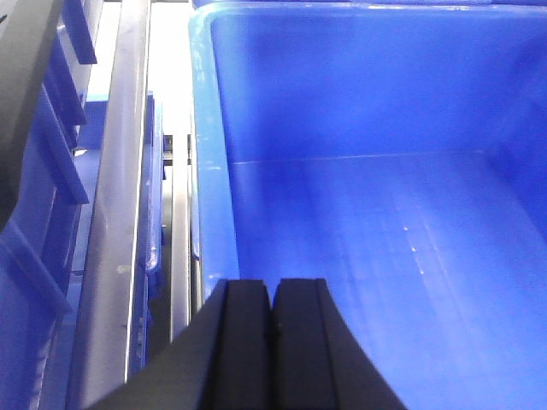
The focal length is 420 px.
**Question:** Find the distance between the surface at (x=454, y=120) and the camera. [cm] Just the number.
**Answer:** 42.1

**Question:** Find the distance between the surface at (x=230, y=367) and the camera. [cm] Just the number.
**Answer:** 8.5

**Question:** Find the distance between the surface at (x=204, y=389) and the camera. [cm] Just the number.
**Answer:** 7.3

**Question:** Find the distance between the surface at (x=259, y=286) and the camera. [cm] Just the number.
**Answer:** 11.1

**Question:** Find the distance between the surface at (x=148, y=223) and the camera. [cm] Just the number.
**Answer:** 35.8

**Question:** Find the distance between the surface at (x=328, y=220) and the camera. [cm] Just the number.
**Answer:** 39.5

